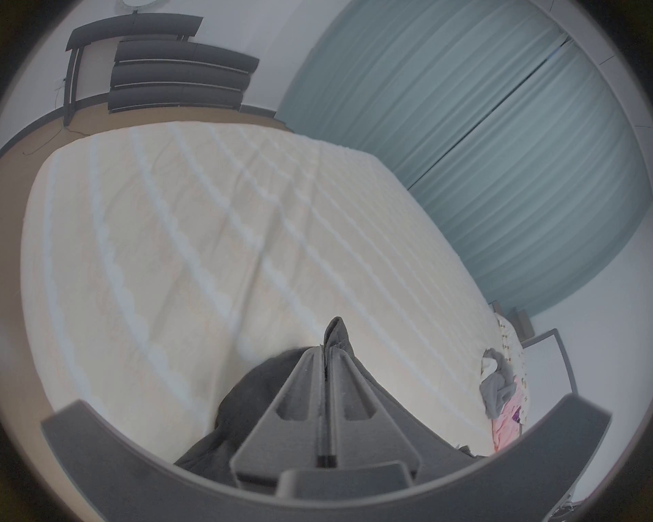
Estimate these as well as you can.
> How far away from the viewer does point (x=388, y=288) sit? In cm, please. Leave out the unit.
33.7
> Find the distance between point (x=263, y=317) and the camera. In cm, please. Leave out the unit.
17.6
> Which object, point (x=305, y=186) or point (x=421, y=250), has more distance to the camera?
point (x=421, y=250)
> Give me the depth of point (x=419, y=294). In cm, please. Leave out the unit.
40.2
> distance from camera to point (x=250, y=149)? In cm, please. Leave out the unit.
32.2
> Give me the range from the camera to point (x=432, y=159). In cm, please. Leave out the unit.
113.1
> Straight-line distance, point (x=421, y=250) to point (x=305, y=186)? In cm, please. Leave out the unit.
45.0
